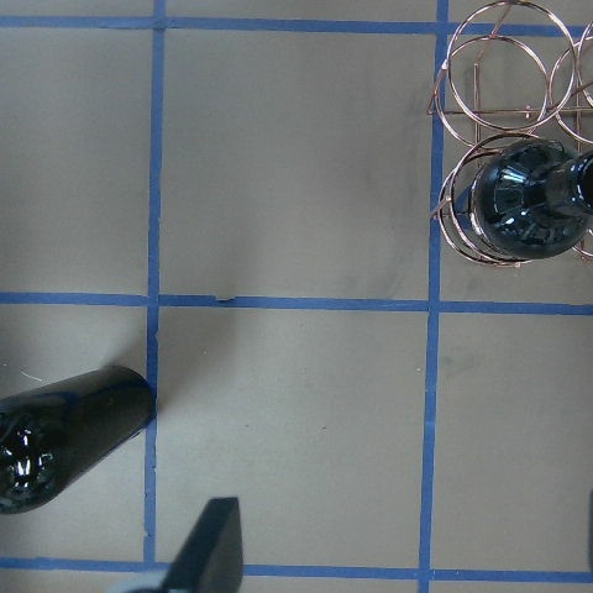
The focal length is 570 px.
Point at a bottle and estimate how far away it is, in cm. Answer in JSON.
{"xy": [35, 439], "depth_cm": 34.1}
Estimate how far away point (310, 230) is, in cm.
49.7
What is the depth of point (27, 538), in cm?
50.7
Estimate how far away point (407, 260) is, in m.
0.498
